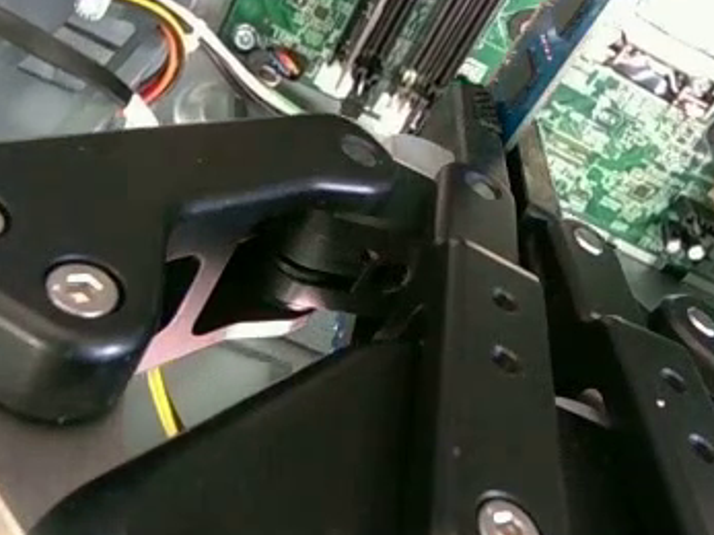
- Answer this for the image: the spot at (299, 237) closer to the camera than the spot at (632, 426)? (Y/N)
- N
- depth from camera for the spot at (597, 25)
(in m) Round it. Answer in a sentence.
- The camera sees the spot at (597, 25) at a depth of 0.14 m.
- Which is farther from the spot the photo was taken from, the spot at (492, 260) or the spot at (48, 38)? Answer in a sentence.
- Comparing the spot at (492, 260) with the spot at (48, 38), the object at greater depth is the spot at (48, 38).
- Tell me the distance from the viewpoint to the spot at (552, 221). (in m) Round it. Answer in a sentence.
- The z-distance from the camera to the spot at (552, 221) is 0.13 m.
- how far the spot at (492, 260) from the spot at (48, 38)
(in m) Round it. Answer in a sentence.
- The distance of the spot at (492, 260) from the spot at (48, 38) is about 0.13 m.
- How far are the spot at (212, 27) and the spot at (597, 25) from each other (m)? Round it. Answer in a sentence.
- The direct distance between the spot at (212, 27) and the spot at (597, 25) works out to 0.14 m.
